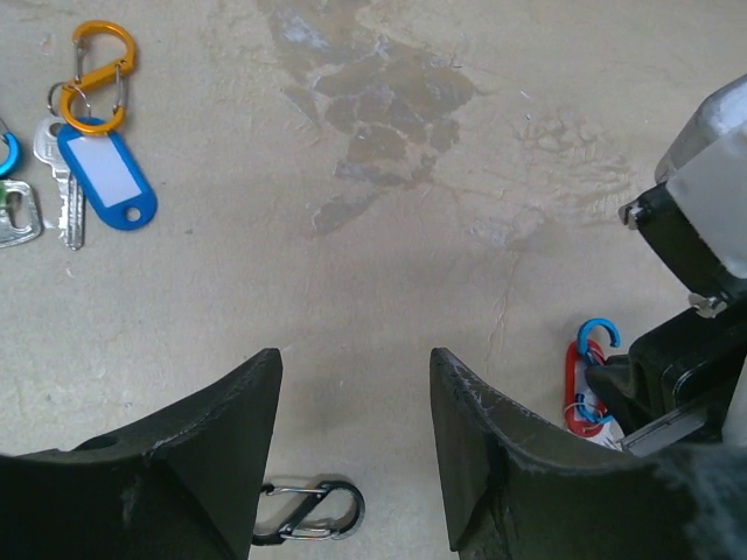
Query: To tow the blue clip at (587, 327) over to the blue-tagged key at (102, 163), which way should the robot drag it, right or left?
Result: Left.
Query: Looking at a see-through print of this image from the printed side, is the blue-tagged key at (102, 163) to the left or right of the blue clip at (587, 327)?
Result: Left.
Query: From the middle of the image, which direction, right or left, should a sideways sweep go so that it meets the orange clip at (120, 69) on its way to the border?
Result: Left.
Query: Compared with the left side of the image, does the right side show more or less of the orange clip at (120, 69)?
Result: Less.
